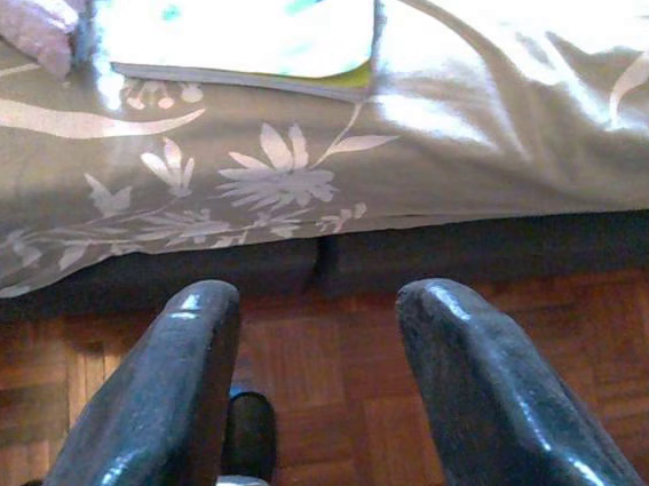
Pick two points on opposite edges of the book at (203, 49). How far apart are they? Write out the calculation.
Real size ~ 15.0 cm
Endpoints: (108, 49), (372, 49)
Size in the image = 372 - 108 = 264 px
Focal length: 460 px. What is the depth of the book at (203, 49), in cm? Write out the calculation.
Depth = focal length * real size / size in the image = 460 * 15.0 / 264 = 26.1 cm
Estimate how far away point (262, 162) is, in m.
0.302
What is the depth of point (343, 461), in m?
0.682
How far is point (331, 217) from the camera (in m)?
0.394
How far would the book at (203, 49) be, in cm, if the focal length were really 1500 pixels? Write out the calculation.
Depth = focal length * real size / size in the image = 1500 * 15.0 / 264 = 85.2 cm
